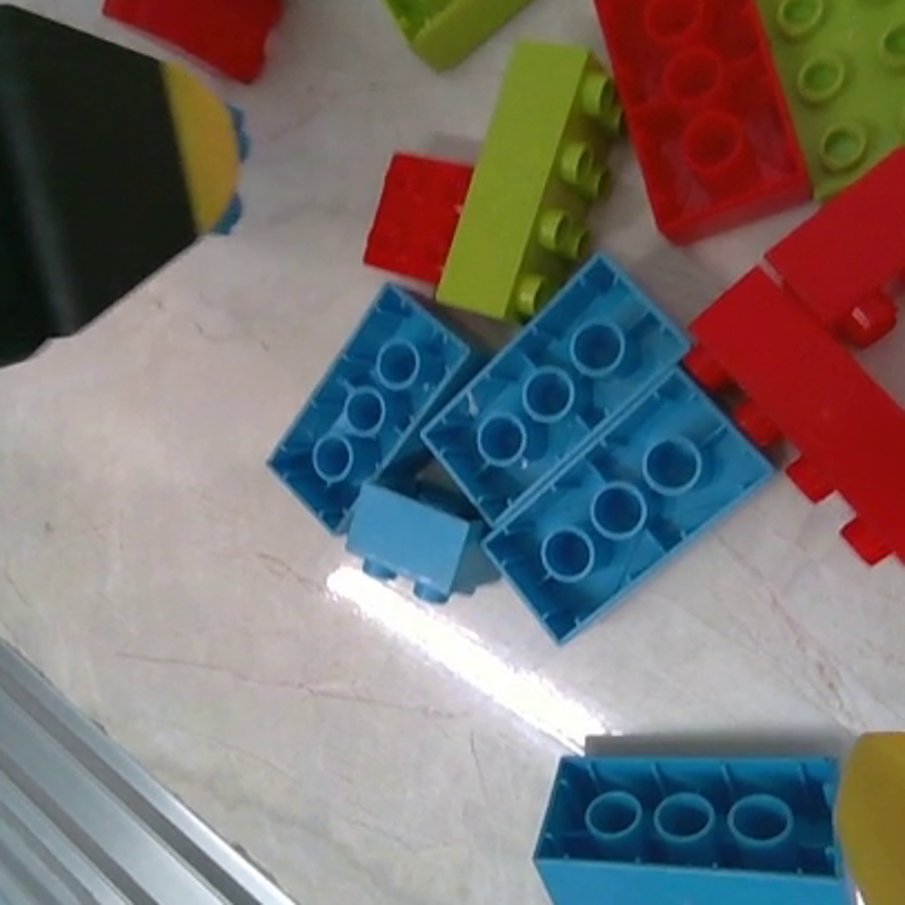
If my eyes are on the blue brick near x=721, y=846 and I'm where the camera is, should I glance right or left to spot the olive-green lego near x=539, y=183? left
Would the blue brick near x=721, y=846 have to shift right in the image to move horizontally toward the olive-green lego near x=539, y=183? no
